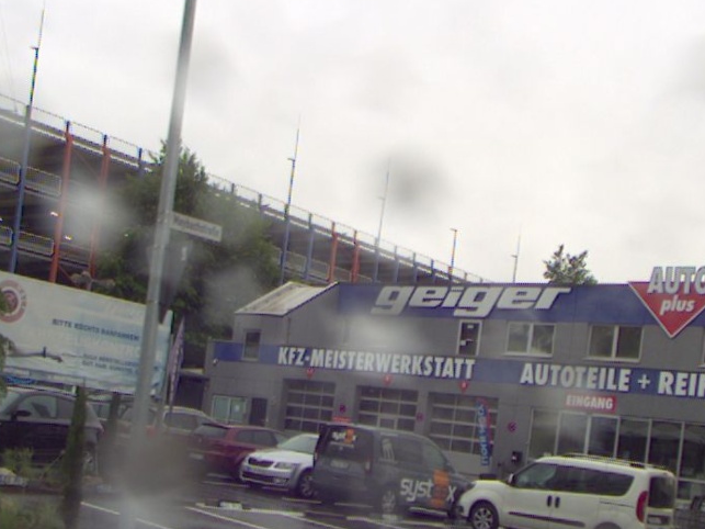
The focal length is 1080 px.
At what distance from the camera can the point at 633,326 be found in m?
45.8

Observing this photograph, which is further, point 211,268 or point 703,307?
point 211,268

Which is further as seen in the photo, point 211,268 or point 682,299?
point 211,268

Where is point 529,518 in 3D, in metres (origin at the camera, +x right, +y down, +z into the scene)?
(3.52, 4.88, 21.44)

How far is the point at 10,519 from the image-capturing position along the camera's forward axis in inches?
378

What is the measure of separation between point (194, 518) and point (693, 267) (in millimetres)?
33470

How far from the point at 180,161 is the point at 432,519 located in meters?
15.5

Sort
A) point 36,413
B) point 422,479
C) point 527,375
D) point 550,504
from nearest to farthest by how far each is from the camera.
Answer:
point 36,413, point 550,504, point 422,479, point 527,375

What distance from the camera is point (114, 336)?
16501mm

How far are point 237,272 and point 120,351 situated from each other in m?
43.6

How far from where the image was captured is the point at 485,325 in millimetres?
50114

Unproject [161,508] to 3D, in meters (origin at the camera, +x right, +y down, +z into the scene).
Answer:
(-2.98, 3.64, 16.41)

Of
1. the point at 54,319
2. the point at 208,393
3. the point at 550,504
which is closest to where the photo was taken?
the point at 54,319

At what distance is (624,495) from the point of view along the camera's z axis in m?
20.3

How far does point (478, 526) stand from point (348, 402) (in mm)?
27367

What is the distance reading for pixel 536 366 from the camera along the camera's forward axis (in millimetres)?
43636

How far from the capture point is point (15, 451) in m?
15.7

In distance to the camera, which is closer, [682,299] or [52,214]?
[682,299]

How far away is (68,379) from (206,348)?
138 feet

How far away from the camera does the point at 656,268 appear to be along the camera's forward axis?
4536 centimetres

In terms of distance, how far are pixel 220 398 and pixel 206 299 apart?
563 cm

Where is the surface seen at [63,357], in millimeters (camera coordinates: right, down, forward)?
(-4271, 1304, 15710)

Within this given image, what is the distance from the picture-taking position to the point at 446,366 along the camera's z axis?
152 feet
